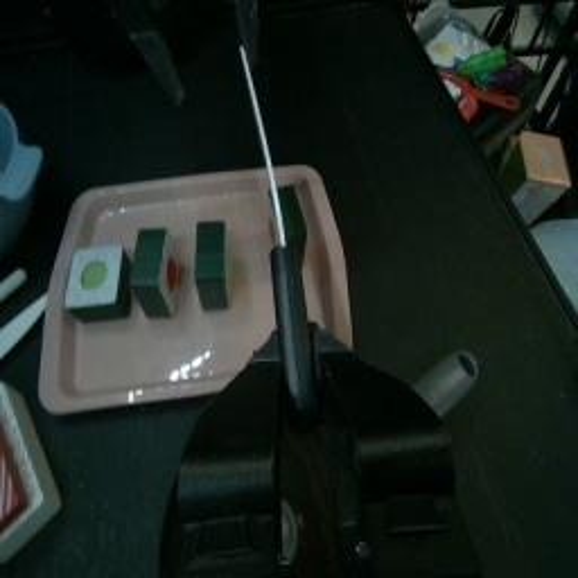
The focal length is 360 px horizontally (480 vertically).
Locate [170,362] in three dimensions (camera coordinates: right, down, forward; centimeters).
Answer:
(-8.7, 3.9, 25.8)

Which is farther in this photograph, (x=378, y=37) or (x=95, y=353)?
(x=378, y=37)

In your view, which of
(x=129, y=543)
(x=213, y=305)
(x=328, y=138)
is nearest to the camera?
(x=129, y=543)

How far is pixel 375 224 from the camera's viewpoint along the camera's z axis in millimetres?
309

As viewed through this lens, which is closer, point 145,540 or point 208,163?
point 145,540

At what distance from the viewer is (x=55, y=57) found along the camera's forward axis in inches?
15.89

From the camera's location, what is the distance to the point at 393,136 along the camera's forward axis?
35.3cm

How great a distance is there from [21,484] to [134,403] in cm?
6.8

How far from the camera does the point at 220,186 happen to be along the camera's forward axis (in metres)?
0.318

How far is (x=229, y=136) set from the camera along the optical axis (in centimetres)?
35.1

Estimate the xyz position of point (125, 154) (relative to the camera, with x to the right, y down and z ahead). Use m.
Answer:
(-0.159, -0.099, 0.340)

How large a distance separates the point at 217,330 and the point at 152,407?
0.199ft

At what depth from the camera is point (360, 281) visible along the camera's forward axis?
286 millimetres

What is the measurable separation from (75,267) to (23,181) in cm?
6.6

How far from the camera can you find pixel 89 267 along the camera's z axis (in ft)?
0.885

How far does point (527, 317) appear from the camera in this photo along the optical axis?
0.277m

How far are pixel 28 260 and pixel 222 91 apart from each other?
22.3 cm

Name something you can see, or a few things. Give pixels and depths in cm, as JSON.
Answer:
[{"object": "pink tray", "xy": [314, 215], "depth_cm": 30.5}]
